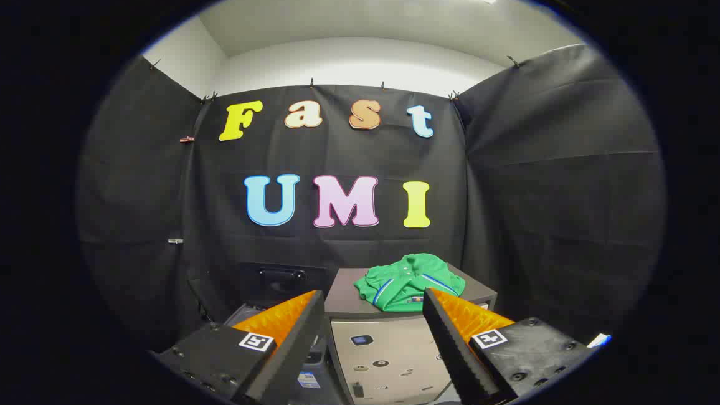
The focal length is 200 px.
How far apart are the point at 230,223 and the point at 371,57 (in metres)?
1.652

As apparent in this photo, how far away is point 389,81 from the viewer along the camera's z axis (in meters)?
1.216

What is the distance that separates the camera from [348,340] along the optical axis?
319 millimetres

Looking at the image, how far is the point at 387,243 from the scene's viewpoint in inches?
42.73

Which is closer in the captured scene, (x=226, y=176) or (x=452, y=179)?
(x=226, y=176)

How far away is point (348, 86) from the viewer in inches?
46.15

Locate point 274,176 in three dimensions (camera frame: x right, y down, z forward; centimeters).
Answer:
(-46.7, -16.2, 103.5)

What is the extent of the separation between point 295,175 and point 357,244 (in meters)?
0.540

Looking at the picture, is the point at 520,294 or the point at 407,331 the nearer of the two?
the point at 407,331

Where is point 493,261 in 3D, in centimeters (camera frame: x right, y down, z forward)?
(71.6, 36.2, 88.6)

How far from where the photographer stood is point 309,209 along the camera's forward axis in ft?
3.432

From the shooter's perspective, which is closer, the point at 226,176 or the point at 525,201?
the point at 525,201

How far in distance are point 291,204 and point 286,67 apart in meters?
1.193

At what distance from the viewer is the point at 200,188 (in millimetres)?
941

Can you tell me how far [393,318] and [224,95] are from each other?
5.632ft

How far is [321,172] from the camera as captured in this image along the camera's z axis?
1.082 meters

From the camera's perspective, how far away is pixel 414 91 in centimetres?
123.5
